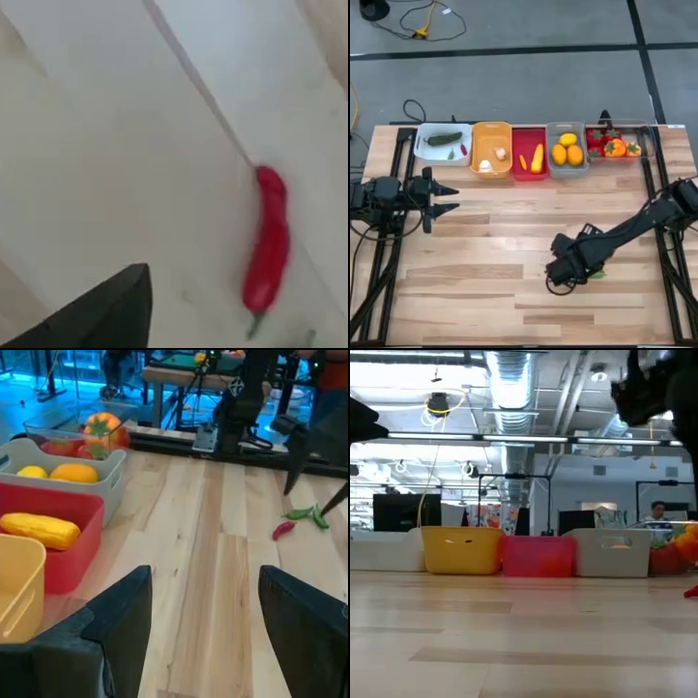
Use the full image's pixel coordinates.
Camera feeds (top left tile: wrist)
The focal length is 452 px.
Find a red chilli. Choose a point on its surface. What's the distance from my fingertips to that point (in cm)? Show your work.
Where the fingertips would meet: pixel (265, 284), depth: about 10.9 cm
Red chilli: pixel (265, 246), depth: about 17.0 cm
Forward = object depth - fingertip depth = 17.0 - 10.9 = 6.1 cm
Right of the fingertips: about 0.6 cm
Down from the fingertips: about -0.4 cm
Straight-line distance = sqrt(forward^2 + right^2 + down^2) = sqrt(6.1^2 + 0.6^2 + (-0.4)^2) = 6.1 cm
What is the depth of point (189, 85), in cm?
15.9
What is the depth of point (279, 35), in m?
0.16
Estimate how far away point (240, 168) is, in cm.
16.9
